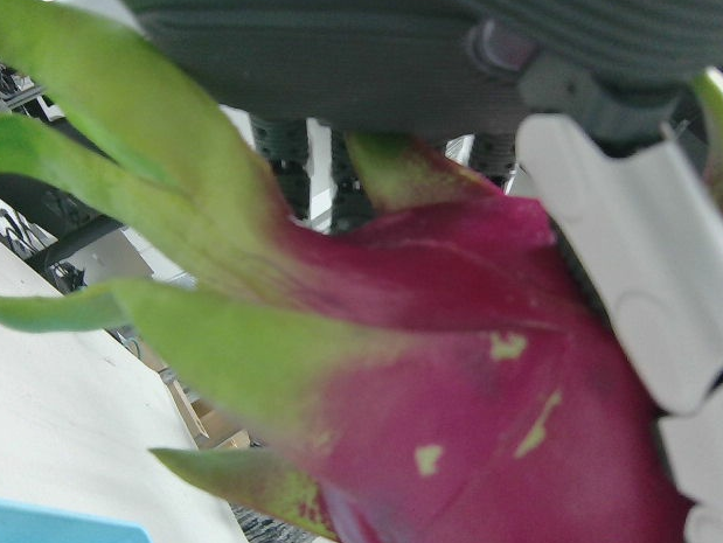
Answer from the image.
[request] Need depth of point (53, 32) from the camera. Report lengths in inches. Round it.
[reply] 3 inches
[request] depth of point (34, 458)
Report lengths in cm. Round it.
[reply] 58 centimeters
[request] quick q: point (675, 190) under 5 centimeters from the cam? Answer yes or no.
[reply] no
